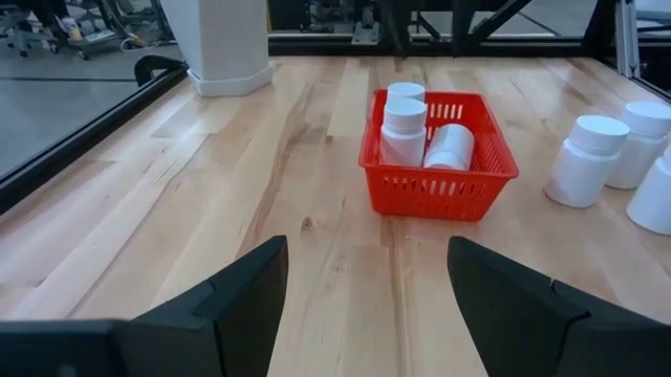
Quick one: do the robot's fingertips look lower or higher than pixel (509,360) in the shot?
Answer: higher
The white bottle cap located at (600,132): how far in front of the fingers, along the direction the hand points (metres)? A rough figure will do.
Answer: approximately 0.16 m
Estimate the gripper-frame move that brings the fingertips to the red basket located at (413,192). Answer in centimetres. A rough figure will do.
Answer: right 5 cm / down 3 cm / forward 15 cm
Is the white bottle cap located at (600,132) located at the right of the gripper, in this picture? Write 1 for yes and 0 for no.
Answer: 1
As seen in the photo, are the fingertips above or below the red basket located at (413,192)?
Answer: below
